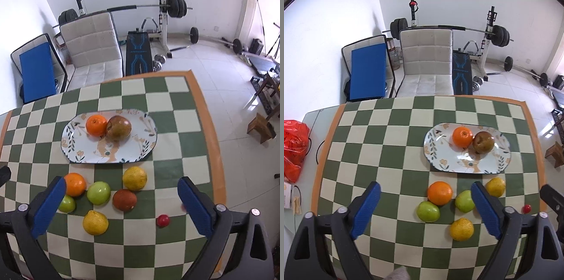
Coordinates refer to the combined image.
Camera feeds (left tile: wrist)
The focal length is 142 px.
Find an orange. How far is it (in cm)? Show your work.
Position in the image: (96, 125)
Edges: (93, 136), (98, 114)
Size in the image = √((98 − 93)² + (136 − 114)²) = 23 px
Physical size ≈ 6.3 cm
Distance from the camera = focal length × physical size ÷ size in the image = 142 × 6.3 ÷ 23 = 38.9 cm
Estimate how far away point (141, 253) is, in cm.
26.7
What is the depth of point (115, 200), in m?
0.297
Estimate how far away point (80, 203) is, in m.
0.346
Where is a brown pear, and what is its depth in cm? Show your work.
Position in the image: (118, 128)
Edges: (114, 141), (122, 116)
Size in the image = √((122 − 114)² + (141 − 116)²) = 26 px
Physical size ≈ 6.6 cm
Distance from the camera = focal length × physical size ÷ size in the image = 142 × 6.6 ÷ 26 = 36.0 cm
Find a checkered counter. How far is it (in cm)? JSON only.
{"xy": [189, 147], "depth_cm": 35.9}
